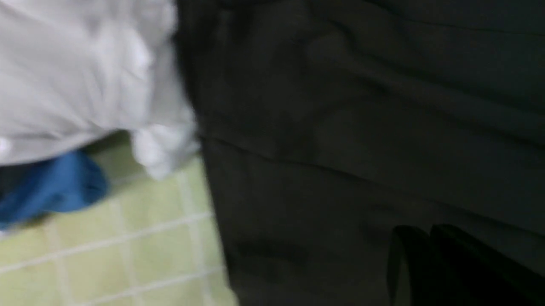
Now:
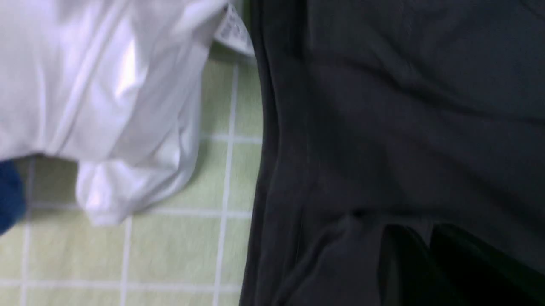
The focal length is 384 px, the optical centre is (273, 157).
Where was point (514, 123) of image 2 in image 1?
out of view
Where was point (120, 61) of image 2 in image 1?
[131, 52]
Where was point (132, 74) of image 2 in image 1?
[144, 56]
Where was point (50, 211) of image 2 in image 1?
[126, 183]
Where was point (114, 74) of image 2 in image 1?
[130, 61]
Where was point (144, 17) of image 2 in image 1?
[137, 22]
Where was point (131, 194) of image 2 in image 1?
[174, 146]
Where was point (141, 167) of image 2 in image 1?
[171, 126]
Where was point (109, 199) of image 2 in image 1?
[157, 154]
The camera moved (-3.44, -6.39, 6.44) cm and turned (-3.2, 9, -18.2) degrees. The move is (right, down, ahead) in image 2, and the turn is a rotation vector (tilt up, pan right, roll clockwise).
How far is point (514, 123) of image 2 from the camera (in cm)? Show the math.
Match in image 1: out of view, so can't triangulate
Depth by eye ≈ 21.4 cm
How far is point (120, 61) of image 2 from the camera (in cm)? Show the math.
Match in image 1: (131, 52)
Lens distortion: small
With the camera's turn undone = (131, 52) rotated by (3.2, -9, 18.2) degrees = (103, -32)
Disparity in y = -32 - 61 = -93 px
Pixels from centre = -32 - 157 = -189 px
Depth = (focal length · move down - pixels from centre · move ahead) / disparity = (384 · (-6.39) - (-189) · 6.44) / (-93) = (-2453.76 - (-1217.16)) / (-93) = -1236.6 / (-93) = 13.3 cm
